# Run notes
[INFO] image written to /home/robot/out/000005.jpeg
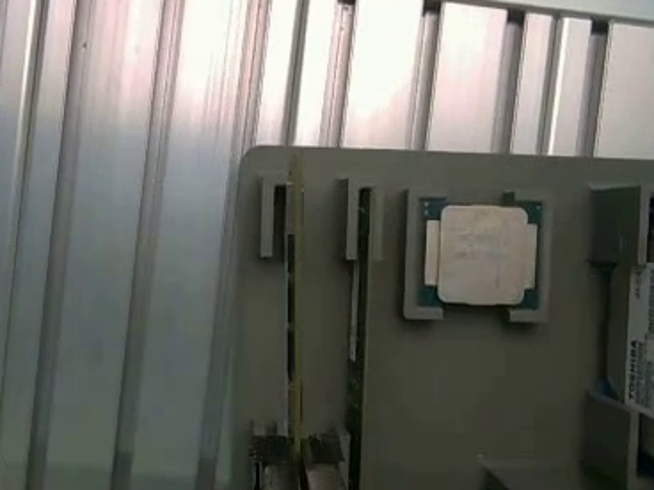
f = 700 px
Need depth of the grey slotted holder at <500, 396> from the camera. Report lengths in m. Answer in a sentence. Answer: In this image, the depth of the grey slotted holder at <500, 396> is roughly 0.331 m.
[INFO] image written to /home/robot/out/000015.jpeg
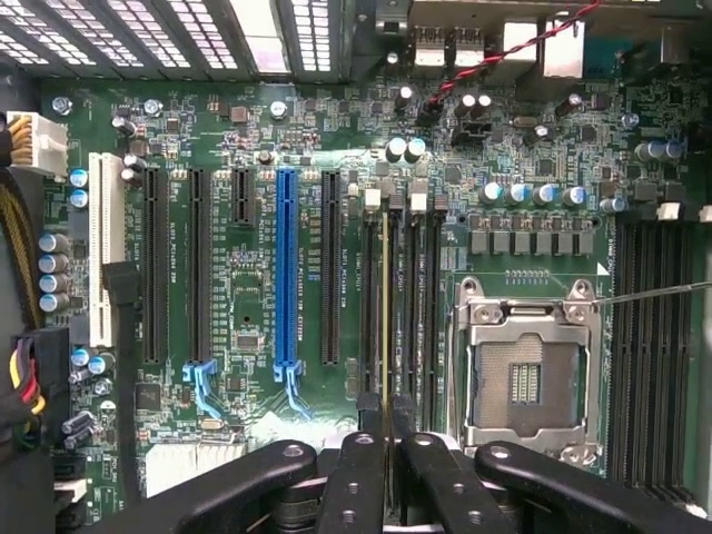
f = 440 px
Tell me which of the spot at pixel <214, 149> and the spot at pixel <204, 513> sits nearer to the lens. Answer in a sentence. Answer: Between the spot at pixel <214, 149> and the spot at pixel <204, 513>, the one closer to the camera is the spot at pixel <204, 513>.
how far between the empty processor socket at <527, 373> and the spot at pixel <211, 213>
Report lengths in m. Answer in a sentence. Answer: The empty processor socket at <527, 373> and the spot at pixel <211, 213> sit about 0.171 m from each other.
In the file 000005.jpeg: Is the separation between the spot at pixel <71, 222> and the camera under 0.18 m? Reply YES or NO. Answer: NO
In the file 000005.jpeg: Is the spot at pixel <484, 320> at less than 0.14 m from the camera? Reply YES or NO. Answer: NO
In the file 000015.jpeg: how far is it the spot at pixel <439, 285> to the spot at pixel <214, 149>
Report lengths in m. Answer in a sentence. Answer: The distance of the spot at pixel <439, 285> from the spot at pixel <214, 149> is about 0.125 m.
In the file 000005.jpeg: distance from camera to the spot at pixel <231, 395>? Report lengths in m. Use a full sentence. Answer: The distance from the camera to the spot at pixel <231, 395> comes out to 0.320 m.
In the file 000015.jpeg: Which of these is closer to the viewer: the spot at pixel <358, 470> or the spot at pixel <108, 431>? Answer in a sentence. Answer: Between the spot at pixel <358, 470> and the spot at pixel <108, 431>, the lens is nearest to the spot at pixel <358, 470>.
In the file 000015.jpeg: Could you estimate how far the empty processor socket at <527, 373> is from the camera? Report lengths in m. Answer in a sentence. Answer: The z-distance from the camera to the empty processor socket at <527, 373> is 0.213 m.
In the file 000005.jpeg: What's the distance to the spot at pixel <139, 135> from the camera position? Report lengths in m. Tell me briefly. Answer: The spot at pixel <139, 135> sits 0.314 m from the camera.
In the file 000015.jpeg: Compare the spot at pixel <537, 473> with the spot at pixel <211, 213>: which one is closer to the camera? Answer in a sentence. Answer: Checking the spot at pixel <537, 473> against the spot at pixel <211, 213>, the one with less depth is the spot at pixel <537, 473>.
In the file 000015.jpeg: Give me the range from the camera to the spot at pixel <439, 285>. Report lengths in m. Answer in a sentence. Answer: Looking through the camera, the spot at pixel <439, 285> is about 0.211 m away.
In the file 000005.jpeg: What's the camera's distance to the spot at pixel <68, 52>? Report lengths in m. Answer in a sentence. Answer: Seen from the camera, the spot at pixel <68, 52> lies at a depth of 0.310 m.
